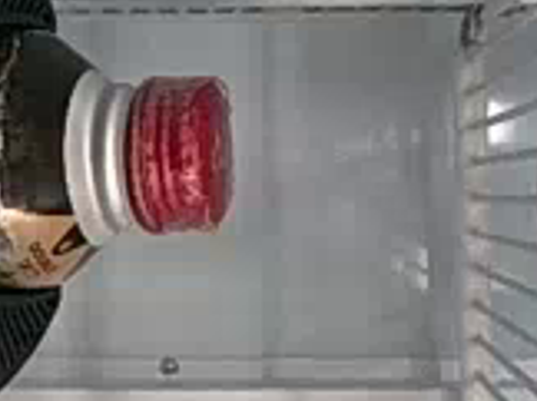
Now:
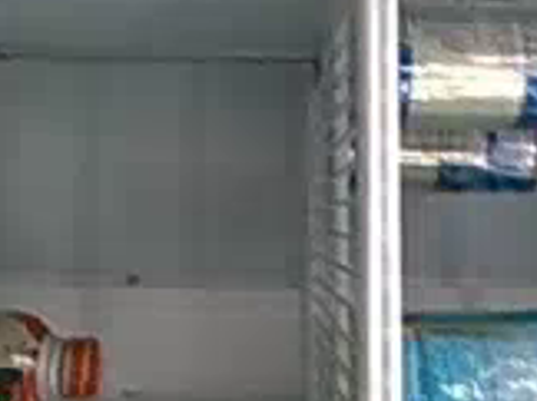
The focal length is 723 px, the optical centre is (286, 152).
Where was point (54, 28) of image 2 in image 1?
out of view
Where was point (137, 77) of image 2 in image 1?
[168, 39]
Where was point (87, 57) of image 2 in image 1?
[86, 7]
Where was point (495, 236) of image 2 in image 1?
out of view
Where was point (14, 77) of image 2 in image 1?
out of view
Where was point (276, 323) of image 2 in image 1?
out of view
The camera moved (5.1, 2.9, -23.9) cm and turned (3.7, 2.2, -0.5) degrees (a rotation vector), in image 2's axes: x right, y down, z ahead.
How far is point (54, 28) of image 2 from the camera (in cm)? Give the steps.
Same point in image 1: out of view, so can't triangulate
Estimated depth ≈ 52.6 cm
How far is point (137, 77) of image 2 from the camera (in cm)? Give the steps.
Same point in image 1: (168, 39)
Lens distortion: small
Without the rotation = (168, 39) rotated by (-3.7, -2.2, 0.5) degrees = (141, 85)
Parallax in y = 85 - 77 = 8 px, too small to triangulate
Estimated depth ≈ 62.0 cm
